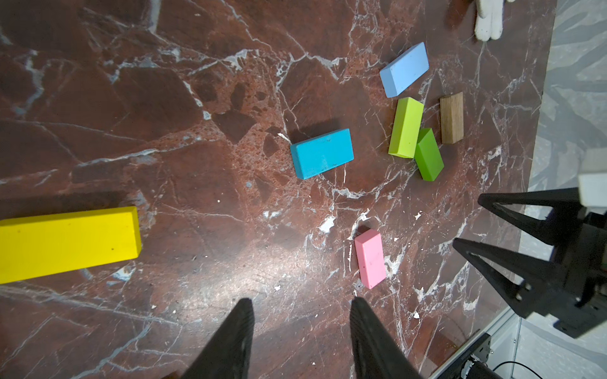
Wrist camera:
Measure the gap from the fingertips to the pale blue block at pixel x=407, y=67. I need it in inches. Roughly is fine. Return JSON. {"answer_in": 10}
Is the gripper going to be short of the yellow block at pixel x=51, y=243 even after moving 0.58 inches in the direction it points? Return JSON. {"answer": true}
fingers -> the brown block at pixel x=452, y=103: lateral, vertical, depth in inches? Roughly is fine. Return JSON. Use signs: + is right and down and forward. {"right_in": 8, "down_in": -2, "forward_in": 9}
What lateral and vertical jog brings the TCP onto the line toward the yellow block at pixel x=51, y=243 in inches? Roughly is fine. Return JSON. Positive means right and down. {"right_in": -6, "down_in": 0}
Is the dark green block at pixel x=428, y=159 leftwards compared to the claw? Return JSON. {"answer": false}
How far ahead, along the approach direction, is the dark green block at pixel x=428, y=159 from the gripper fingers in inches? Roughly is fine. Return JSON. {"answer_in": 8}
